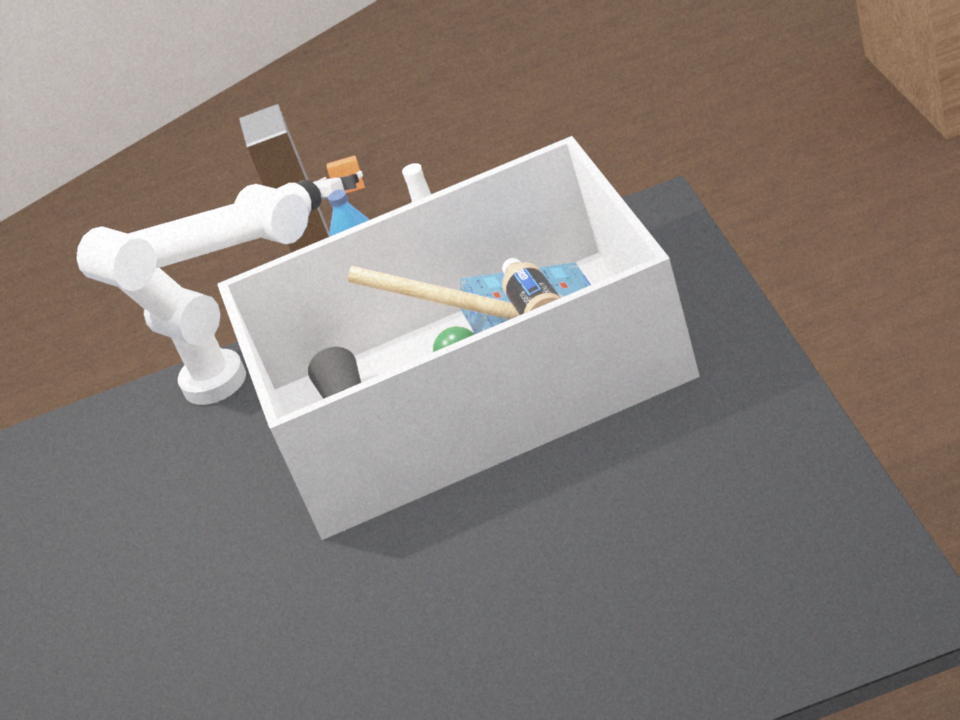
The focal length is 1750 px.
closest between point <666, 592> and point <432, 117>: Point <666, 592>.
depth at point <505, 312>: 2.59 metres.
point <676, 361> distance to camera: 2.54 metres.
measured distance point <187, 310> to the hammer seen at <432, 293>: 0.41 metres.
farther from viewpoint point <412, 694> vs the hammer seen at <432, 293>: The hammer seen at <432, 293>.
the cup seen at <333, 371> observed depth: 2.69 metres.
point <598, 230> camera depth: 2.79 metres.
